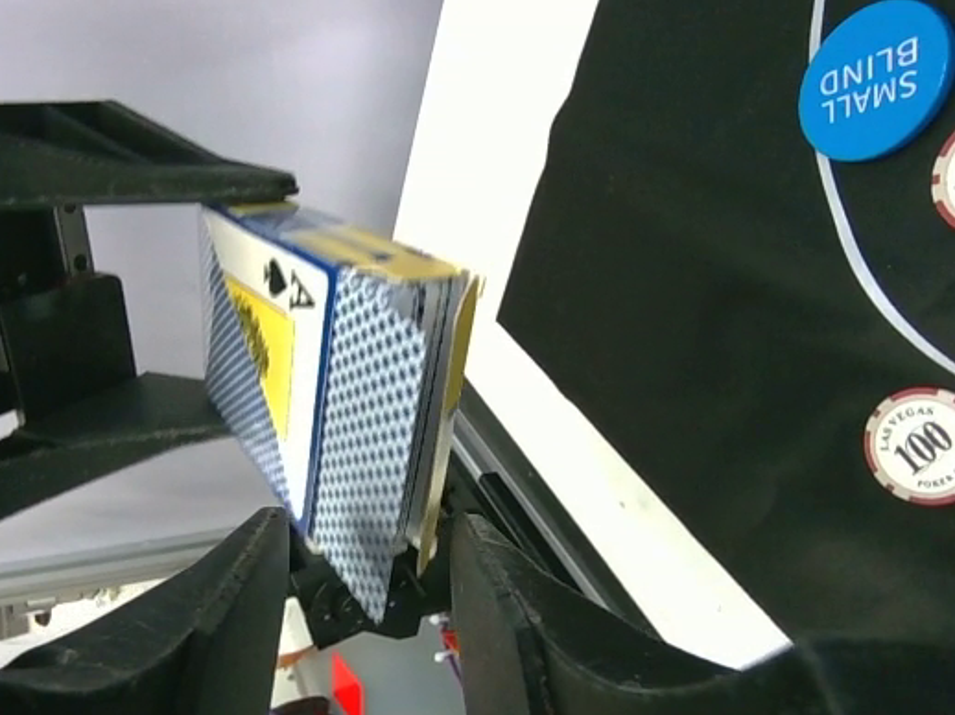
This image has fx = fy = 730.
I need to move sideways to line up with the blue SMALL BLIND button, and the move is 17.0 centimetres to the right.
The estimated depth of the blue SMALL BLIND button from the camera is 24.1 centimetres.
